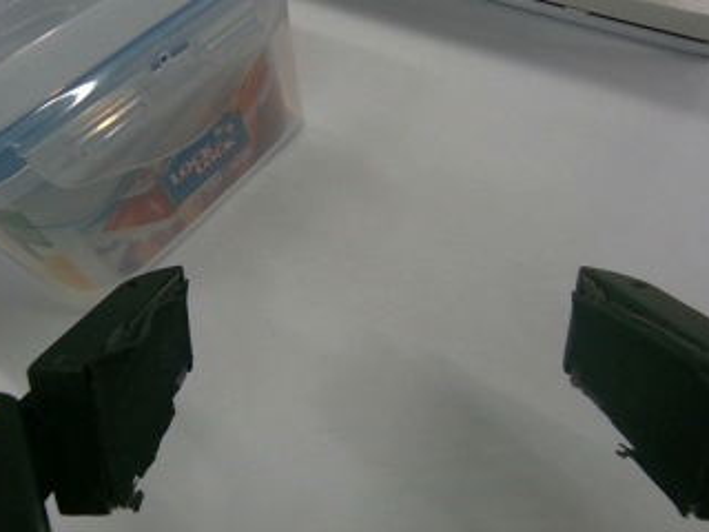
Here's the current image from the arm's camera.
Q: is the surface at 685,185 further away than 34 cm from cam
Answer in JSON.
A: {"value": false}
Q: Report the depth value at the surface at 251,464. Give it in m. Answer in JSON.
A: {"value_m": 0.131}
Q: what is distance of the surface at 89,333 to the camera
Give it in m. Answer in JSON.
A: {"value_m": 0.068}
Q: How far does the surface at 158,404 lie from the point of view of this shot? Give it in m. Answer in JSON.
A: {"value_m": 0.076}
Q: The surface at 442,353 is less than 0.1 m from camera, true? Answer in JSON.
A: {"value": false}
